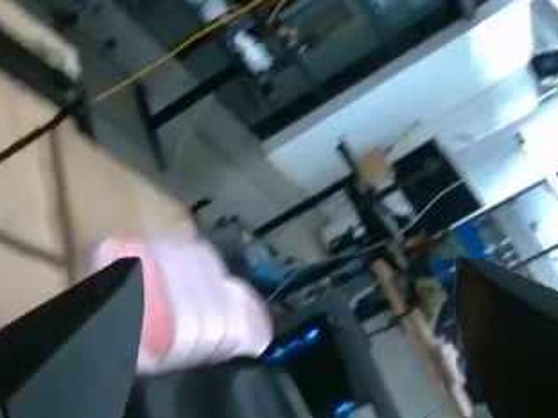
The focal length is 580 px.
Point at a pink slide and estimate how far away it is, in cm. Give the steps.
Position in the image: (207, 329)
Edges: (172, 239), (194, 365)
Apparent size = sqrt((194 - 172)^2 + (365 - 239)^2) = 128 px
Actual size: about 9.0 cm
Depth = focal length * actual size / apparent size = 580 * 9.0 / 128 = 40.8 cm
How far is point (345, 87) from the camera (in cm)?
566.4
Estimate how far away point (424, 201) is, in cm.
336.1
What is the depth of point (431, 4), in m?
5.427
